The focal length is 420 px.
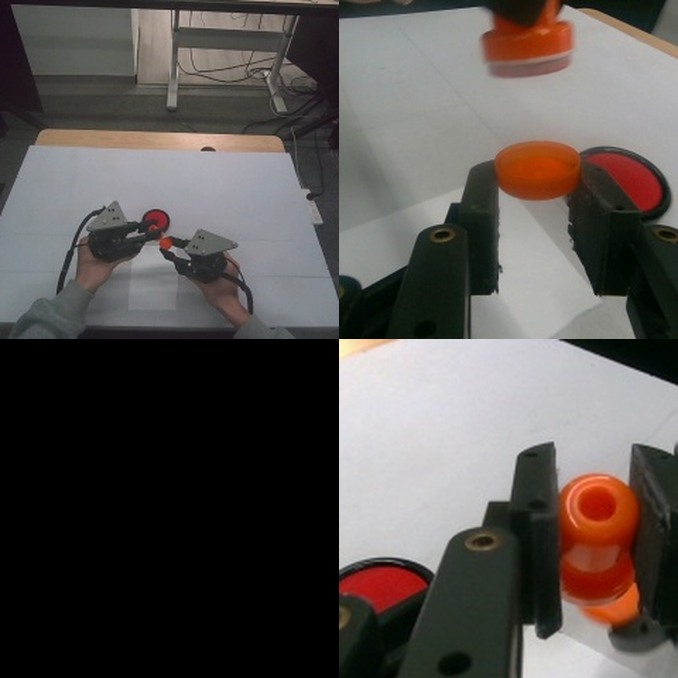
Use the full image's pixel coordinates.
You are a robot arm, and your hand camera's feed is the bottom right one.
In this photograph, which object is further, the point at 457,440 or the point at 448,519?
the point at 457,440

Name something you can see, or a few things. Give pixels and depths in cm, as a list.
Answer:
- orange stamp (597, 510): 10.2 cm

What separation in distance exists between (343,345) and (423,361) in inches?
4.50

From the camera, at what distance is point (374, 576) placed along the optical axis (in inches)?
9.14

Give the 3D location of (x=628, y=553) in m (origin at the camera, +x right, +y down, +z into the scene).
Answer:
(0.030, 0.011, 0.103)

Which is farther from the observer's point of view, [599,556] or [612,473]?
[612,473]

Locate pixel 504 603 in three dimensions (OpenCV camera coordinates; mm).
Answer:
(0, 14, 62)

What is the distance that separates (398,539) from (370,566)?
0.04 m

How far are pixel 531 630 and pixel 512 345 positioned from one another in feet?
1.24

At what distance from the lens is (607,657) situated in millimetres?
215

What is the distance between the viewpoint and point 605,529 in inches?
3.82

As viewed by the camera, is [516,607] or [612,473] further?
[612,473]

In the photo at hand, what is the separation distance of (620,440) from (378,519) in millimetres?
215

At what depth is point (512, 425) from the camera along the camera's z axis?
37.5 centimetres

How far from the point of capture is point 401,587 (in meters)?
0.23

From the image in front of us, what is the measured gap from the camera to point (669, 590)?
3.27 inches

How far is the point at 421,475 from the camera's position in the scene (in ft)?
1.04

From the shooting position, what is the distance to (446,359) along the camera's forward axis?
1.504ft
